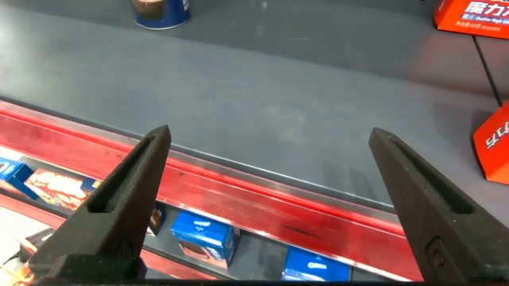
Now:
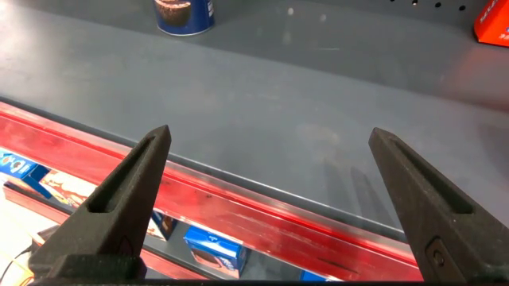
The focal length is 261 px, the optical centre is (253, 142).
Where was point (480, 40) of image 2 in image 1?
[439, 27]
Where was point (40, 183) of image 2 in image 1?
[25, 183]
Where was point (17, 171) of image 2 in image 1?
[2, 173]
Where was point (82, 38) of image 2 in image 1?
[60, 33]
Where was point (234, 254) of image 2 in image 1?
[220, 243]
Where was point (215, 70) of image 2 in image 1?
[190, 60]
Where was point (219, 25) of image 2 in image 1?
[195, 18]
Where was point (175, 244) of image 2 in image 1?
[163, 238]
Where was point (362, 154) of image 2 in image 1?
[325, 131]
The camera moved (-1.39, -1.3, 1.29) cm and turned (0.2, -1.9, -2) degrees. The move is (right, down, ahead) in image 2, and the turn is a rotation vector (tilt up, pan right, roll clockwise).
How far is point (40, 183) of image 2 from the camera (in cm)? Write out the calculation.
In image 1: (25, 183)
Lens distortion: small
Corrected for the turn = (25, 183) rotated by (-0.2, 1.9, 2) degrees = (38, 175)
Parallax in y = 175 - 183 = -8 px, too small to triangulate
Depth ≈ 54.9 cm
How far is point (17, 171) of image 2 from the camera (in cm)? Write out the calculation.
In image 1: (2, 173)
Lens distortion: small
Corrected for the turn = (2, 173) rotated by (-0.2, 1.9, 2) degrees = (17, 165)
Parallax in y = 165 - 171 = -6 px, too small to triangulate
Depth ≈ 56.6 cm
